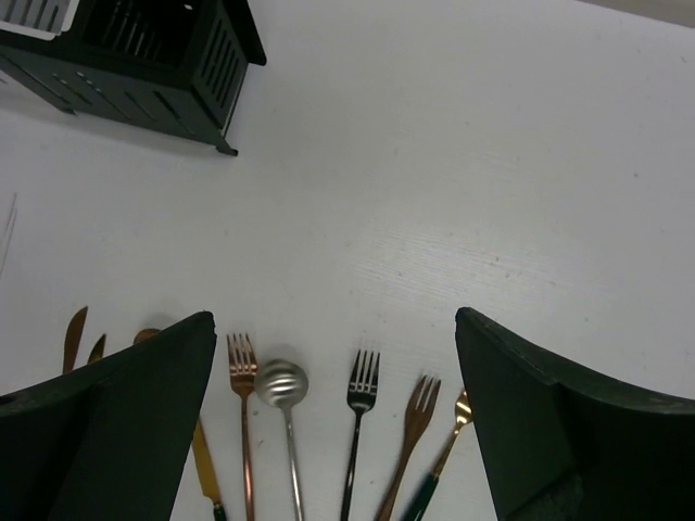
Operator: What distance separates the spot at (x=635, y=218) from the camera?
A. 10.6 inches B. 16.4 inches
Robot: B.
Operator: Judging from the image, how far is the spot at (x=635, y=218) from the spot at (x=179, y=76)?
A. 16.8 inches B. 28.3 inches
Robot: A.
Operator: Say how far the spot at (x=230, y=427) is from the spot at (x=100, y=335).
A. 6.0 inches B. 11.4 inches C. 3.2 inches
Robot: A.
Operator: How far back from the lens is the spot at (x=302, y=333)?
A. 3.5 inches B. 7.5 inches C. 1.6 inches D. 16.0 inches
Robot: D.
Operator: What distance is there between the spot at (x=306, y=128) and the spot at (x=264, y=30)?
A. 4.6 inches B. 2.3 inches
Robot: A.
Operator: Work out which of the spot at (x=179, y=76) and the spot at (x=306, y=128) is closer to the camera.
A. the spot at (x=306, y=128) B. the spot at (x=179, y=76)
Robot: B.
